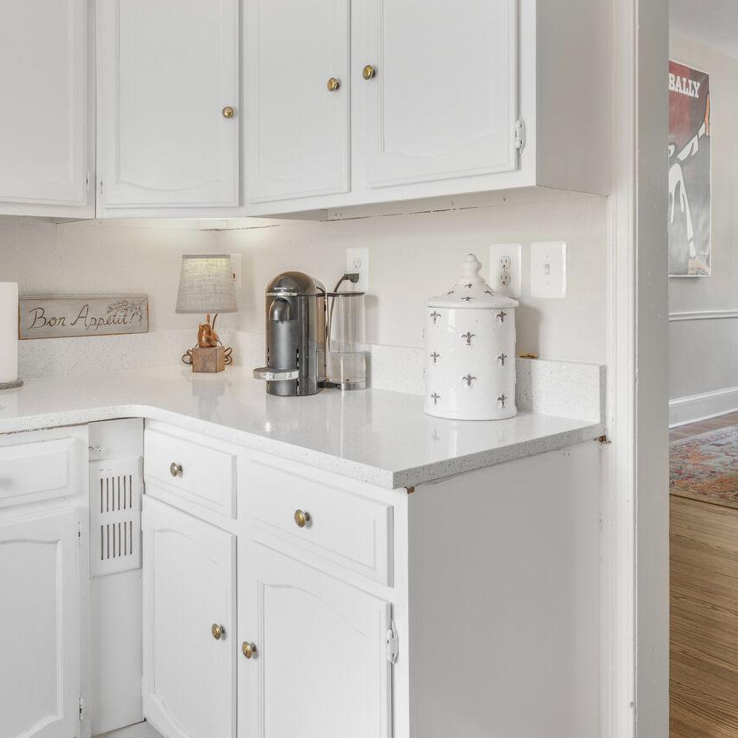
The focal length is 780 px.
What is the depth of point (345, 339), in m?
2.044
